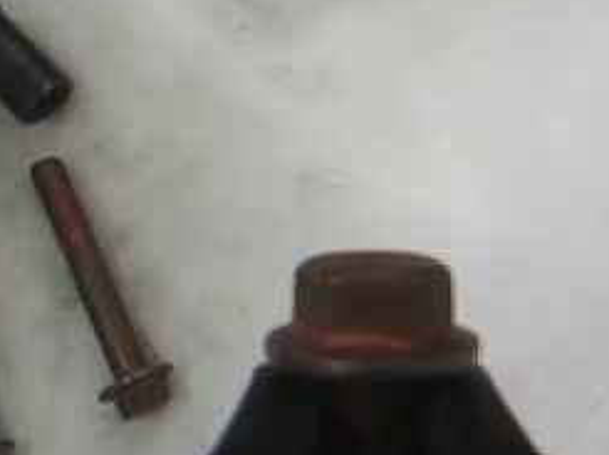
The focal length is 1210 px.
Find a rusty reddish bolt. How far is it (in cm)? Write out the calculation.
Position in the image: (137, 389)
Endpoints: (68, 171), (145, 413)
Size in the image = sqrt((145 - 68)^2 + (413 - 171)^2) = 254 px
Real size: about 7.0 cm
Distance = focal length * real size / size in the image = 1210 * 7.0 / 254 = 33.3 cm
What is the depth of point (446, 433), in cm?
10.0
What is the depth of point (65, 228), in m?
0.33
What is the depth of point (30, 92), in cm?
32.9
